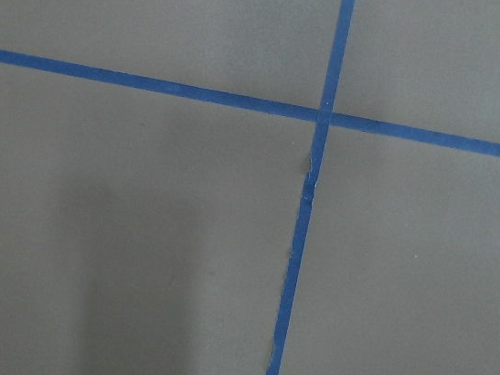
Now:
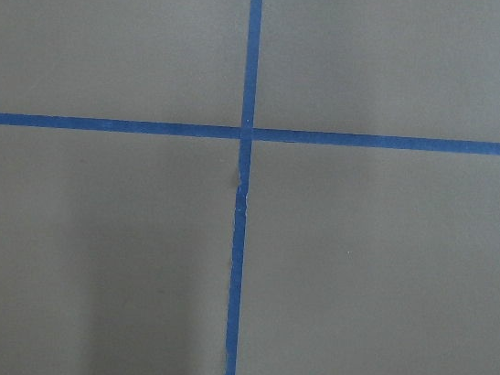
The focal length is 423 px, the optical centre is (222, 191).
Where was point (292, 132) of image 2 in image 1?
[373, 121]
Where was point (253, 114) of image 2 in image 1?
[334, 98]
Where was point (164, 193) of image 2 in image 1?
[228, 170]
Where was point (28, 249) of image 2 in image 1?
[74, 212]
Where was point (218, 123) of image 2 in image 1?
[295, 102]
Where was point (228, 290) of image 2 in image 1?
[284, 281]
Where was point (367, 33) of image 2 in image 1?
[468, 25]
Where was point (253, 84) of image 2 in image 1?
[338, 65]
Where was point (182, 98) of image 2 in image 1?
[259, 70]
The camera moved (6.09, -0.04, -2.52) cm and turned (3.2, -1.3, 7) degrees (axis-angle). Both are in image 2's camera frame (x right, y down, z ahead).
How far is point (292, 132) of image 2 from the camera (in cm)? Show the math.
In image 1: (373, 121)
Lens distortion: small
Corrected for the turn = (373, 121) rotated by (-3.2, 1.3, -7) degrees = (374, 126)
Shift in x = 374 - 292 = 82 px
Pixels from centre = 374 - 222 = 152 px
Depth = (focal length × move right - pixels from centre × move ahead) / shift = (423 × 6.09 - 152 × (-2.52)) / 82 = (2576.07 - (-383.04)) / 82 = 2959.11 / 82 = 36.1 cm
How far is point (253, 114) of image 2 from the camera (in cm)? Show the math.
In image 1: (334, 98)
Lens distortion: small
Corrected for the turn = (334, 98) rotated by (-3.2, 1.3, -7) degrees = (332, 109)
Shift in x = 332 - 253 = 79 px
Pixels from centre = 332 - 222 = 110 px
Depth = (focal length × move right - pixels from centre × move ahead) / shift = (423 × 6.09 - 110 × (-2.52)) / 79 = (2576.07 - (-277.2)) / 79 = 2853.27 / 79 = 36.1 cm
